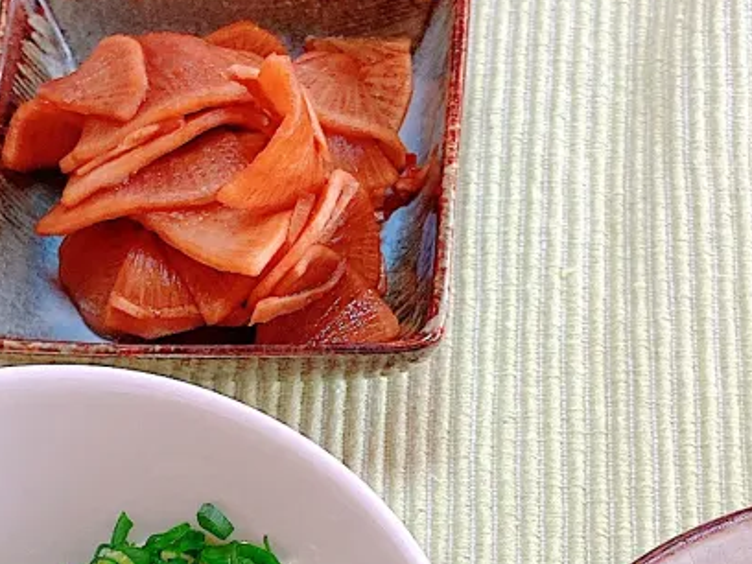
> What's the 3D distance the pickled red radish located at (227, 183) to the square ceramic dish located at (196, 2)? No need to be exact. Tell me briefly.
0.06m or so.
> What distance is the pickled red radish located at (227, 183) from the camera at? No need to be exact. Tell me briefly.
Roughly 0.39m from the viewpoint.
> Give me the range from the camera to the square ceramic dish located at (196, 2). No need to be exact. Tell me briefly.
Close to 0.43m.
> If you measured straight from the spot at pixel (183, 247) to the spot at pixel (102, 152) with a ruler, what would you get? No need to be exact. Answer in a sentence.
My estimate is 0.03m.
